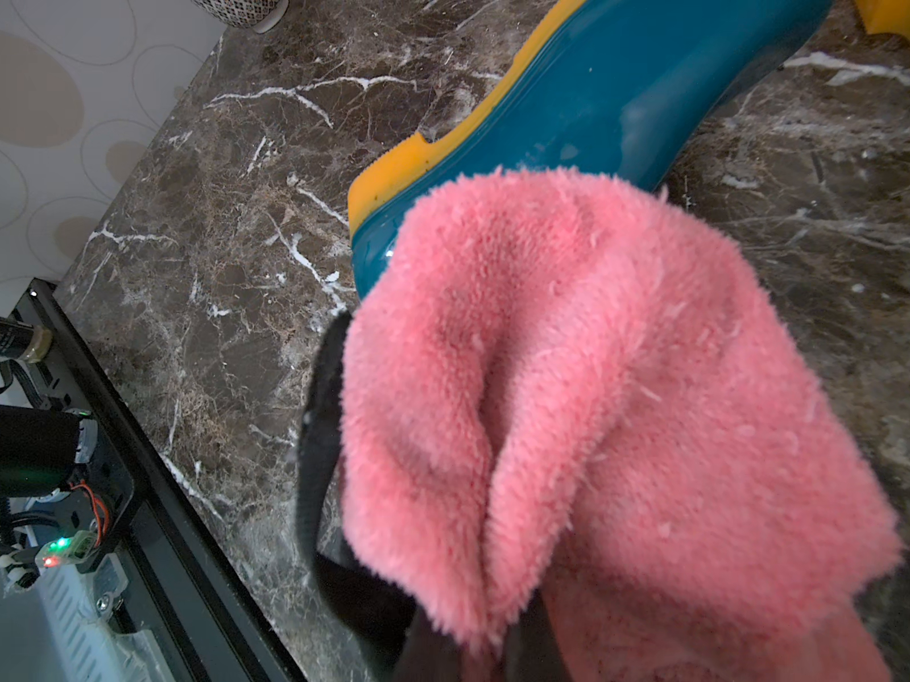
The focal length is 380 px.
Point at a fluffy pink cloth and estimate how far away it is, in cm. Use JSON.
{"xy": [595, 436], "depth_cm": 7.3}
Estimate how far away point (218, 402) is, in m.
0.291
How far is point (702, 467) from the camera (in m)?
0.076
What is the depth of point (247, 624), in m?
0.227
